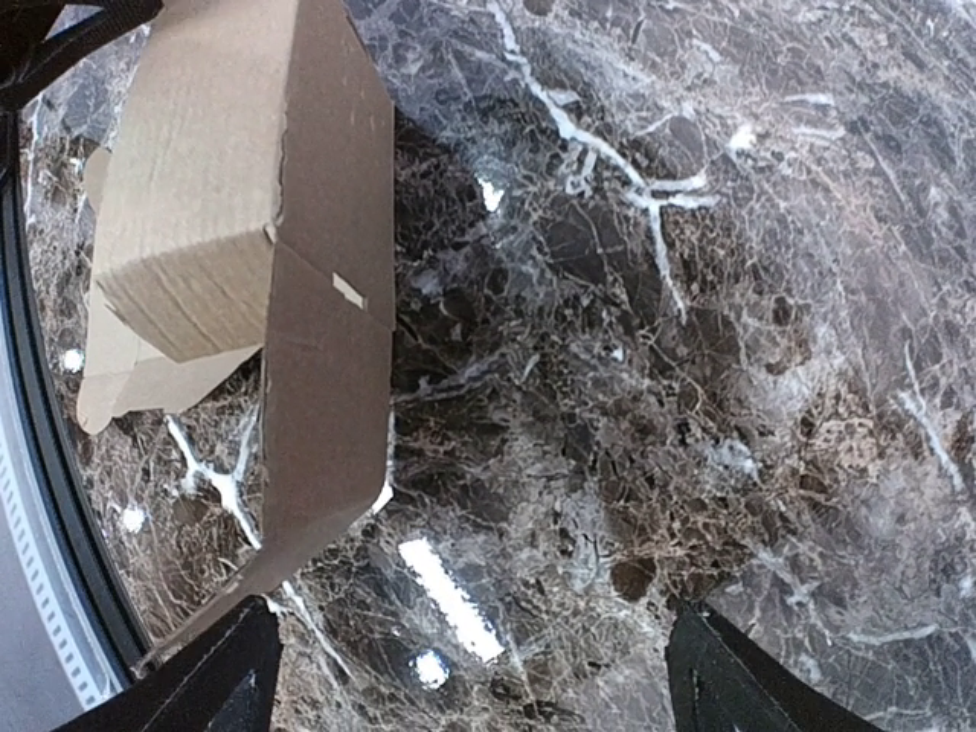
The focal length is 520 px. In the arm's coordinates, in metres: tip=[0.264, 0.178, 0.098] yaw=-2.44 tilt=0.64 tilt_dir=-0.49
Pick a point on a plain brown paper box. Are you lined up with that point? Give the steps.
Plain brown paper box: pixel (246, 220)
Spot straight below the gripper: (542, 546)
Offset right in the image: about -0.046 m
Offset up in the image: about 0.085 m
Image right, in the arm's axes = (cos(yaw), sin(yaw)) = (cos(-2.44), sin(-2.44)) = (-0.764, -0.645)
Image up, in the arm's axes = (-sin(yaw), cos(yaw)) = (0.645, -0.764)
Move = offset right * image right + offset up * image up = -0.046 * (-0.764, -0.645) + 0.085 * (0.645, -0.764) = (0.090, -0.035) m
New position = tip + move = (0.264, 0.178) + (0.090, -0.035) = (0.354, 0.143) m
Distance to move = sqrt(0.090^2 + (-0.035)^2) = 0.097 m
Lined up (within 0.02 m)? 0.097 >= 0.02, so no
